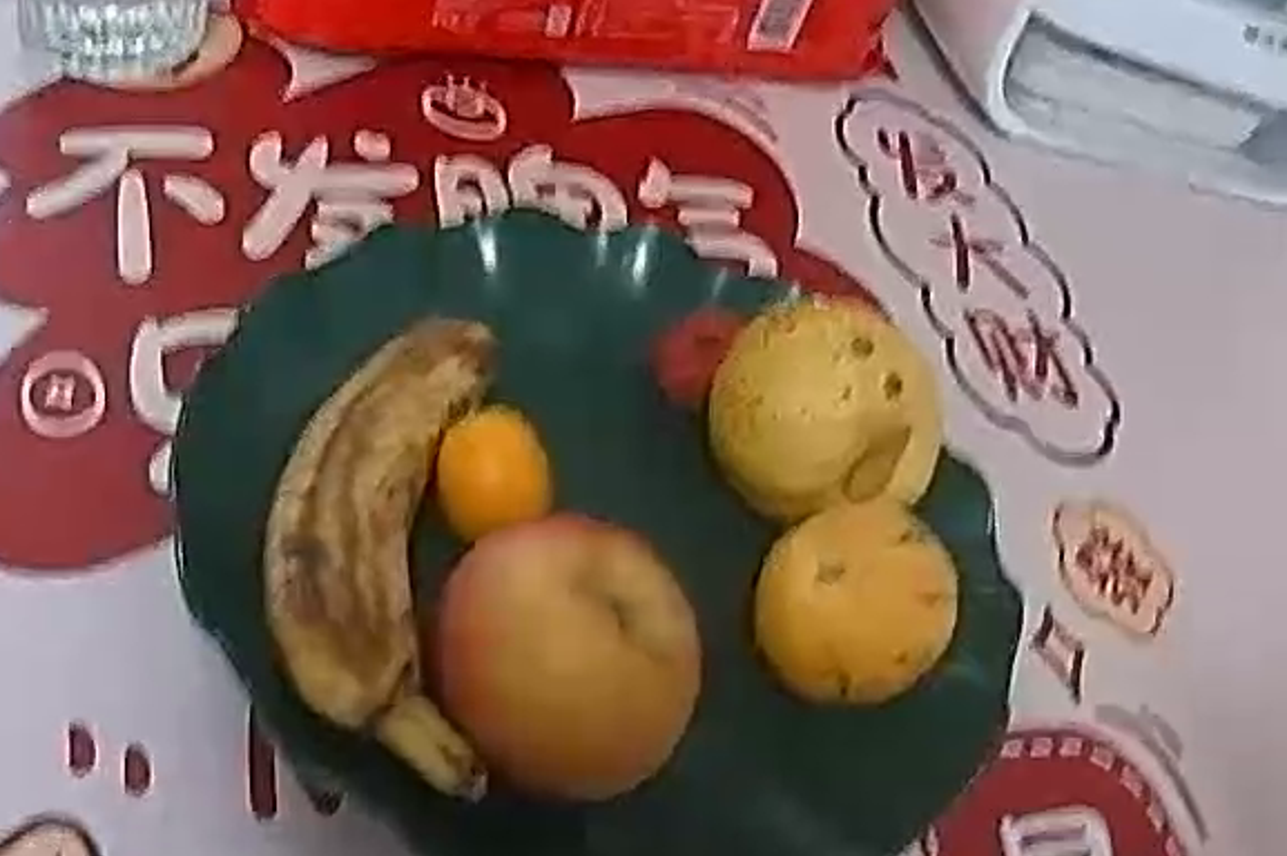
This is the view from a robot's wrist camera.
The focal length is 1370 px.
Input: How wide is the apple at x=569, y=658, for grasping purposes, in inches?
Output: roughly 2.4 in
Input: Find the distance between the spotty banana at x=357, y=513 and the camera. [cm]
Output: Somewhere near 33.0 cm.
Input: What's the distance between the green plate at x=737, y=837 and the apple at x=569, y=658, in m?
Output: Somewhere around 0.071 m.
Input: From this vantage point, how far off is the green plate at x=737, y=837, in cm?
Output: Maybe 32.8 cm.
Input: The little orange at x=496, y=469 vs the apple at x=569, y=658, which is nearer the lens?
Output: Looks like the apple.
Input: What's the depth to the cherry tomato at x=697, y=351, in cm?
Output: Approximately 41.0 cm.
